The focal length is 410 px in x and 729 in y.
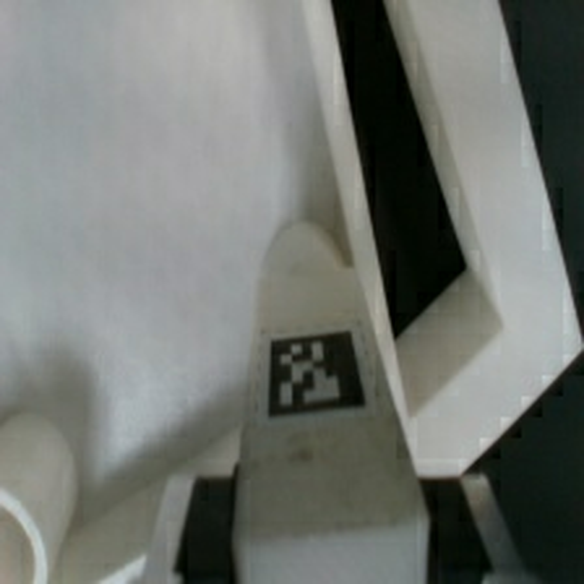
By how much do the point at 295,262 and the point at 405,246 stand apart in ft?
0.131

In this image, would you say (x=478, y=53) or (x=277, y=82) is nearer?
(x=478, y=53)

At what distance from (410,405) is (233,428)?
6.8cm

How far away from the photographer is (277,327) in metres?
0.106

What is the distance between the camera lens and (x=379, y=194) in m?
0.145

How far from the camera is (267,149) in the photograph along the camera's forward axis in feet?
0.458

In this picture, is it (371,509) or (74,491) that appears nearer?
(371,509)

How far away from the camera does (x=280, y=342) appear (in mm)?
101

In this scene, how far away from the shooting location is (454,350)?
0.439 feet

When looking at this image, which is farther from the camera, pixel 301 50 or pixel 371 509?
pixel 301 50

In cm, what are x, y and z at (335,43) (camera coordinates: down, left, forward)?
(-4.2, -1.2, 12.5)

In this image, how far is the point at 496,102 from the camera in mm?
112

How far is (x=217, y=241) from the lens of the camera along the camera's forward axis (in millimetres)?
146

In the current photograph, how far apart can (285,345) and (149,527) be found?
8.4cm

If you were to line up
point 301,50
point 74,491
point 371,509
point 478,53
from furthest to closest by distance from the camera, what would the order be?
1. point 74,491
2. point 301,50
3. point 478,53
4. point 371,509

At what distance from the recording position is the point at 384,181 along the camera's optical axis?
14.4 cm

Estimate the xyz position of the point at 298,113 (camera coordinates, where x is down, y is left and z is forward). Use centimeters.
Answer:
(-3.3, -0.1, 13.7)

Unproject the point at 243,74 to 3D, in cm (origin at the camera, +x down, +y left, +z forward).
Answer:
(-3.9, 1.7, 13.4)

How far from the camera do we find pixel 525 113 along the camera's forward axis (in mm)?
113

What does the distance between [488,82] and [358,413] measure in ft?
0.220

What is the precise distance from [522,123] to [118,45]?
121mm

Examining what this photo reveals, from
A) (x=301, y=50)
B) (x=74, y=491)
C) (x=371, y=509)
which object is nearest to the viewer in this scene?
(x=371, y=509)

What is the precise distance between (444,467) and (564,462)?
7.3 cm
